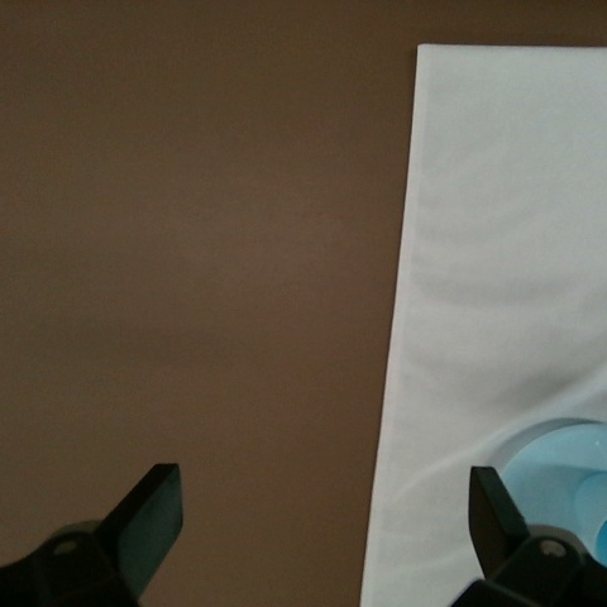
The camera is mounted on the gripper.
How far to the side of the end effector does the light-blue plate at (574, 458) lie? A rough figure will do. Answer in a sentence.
To be in line with the light-blue plate at (574, 458), the fingertips should slide 22 cm to the right.
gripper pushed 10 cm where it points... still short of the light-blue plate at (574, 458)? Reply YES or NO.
YES
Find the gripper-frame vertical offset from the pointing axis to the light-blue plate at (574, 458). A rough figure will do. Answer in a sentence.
In the tool frame, the vertical correction needed to align with the light-blue plate at (574, 458) is 10 cm down.
